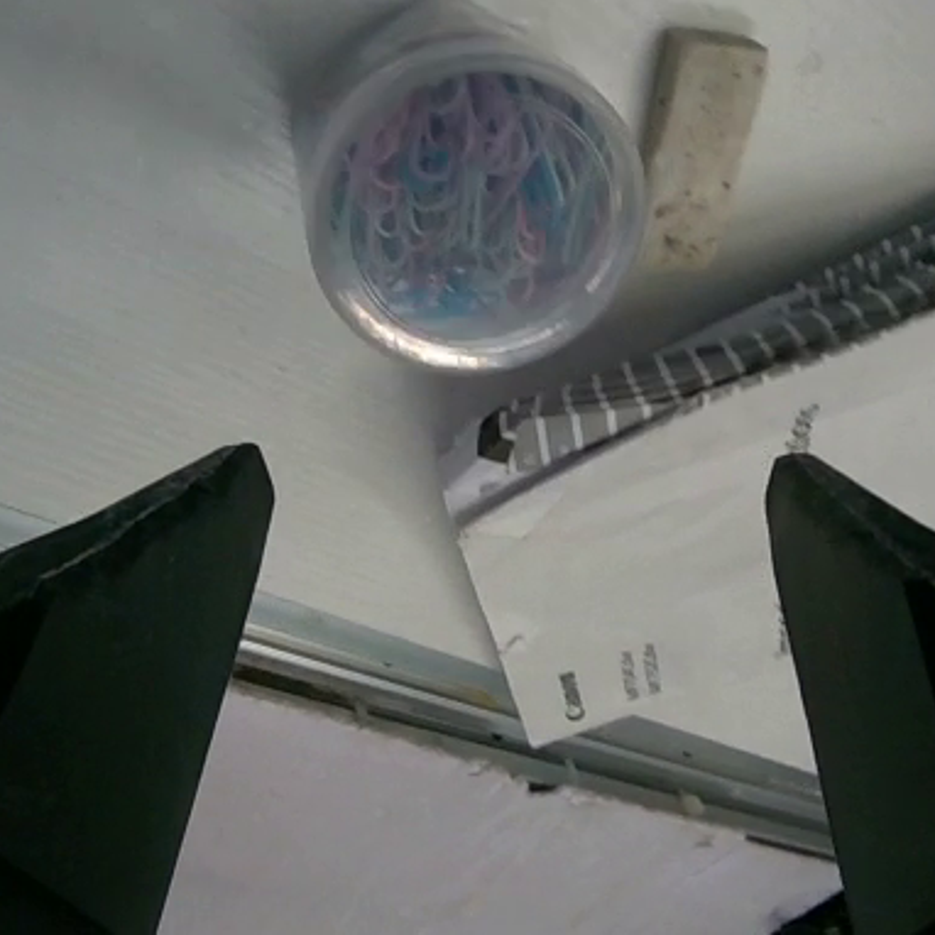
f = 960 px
The approach-axis offset between the TCP and the grey eraser is 8.8 cm.
From the end effector fingertips to the upright tub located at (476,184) it is 5.1 cm.
The lateral shift required before the jaws line up with the grey eraser is 3.9 cm to the right.
